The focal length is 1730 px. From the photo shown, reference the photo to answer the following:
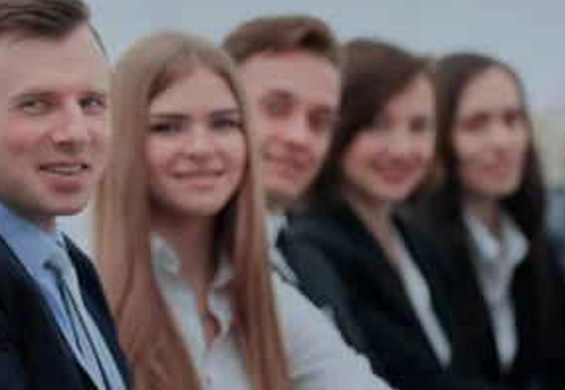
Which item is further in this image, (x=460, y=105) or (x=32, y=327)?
(x=460, y=105)

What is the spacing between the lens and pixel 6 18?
269 cm

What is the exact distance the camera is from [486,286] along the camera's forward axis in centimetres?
510

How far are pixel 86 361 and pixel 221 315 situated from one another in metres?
0.71

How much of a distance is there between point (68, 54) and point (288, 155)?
1.47m

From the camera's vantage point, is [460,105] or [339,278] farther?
[460,105]

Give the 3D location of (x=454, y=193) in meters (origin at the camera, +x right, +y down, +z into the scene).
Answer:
(0.52, -0.01, 5.23)

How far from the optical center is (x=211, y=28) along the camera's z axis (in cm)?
610

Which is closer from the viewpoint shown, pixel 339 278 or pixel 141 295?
pixel 141 295

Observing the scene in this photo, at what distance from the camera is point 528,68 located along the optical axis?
740 cm

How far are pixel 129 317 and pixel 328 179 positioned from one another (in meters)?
1.43

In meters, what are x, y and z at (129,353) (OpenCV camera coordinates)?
(-0.27, 0.28, 3.06)

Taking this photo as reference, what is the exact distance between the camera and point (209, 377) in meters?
3.22

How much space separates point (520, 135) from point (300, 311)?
1.96 metres

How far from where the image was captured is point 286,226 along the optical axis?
4.04 meters

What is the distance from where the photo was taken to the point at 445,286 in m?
4.80

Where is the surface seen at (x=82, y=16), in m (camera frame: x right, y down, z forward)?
(-0.32, -0.28, 2.76)

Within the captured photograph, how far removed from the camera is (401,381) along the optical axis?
411cm

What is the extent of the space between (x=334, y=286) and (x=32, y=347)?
151 cm

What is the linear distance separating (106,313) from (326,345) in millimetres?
827

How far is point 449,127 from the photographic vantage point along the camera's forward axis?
210 inches

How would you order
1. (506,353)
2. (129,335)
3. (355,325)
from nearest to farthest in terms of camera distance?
1. (129,335)
2. (355,325)
3. (506,353)

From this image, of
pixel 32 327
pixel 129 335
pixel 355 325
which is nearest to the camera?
pixel 32 327
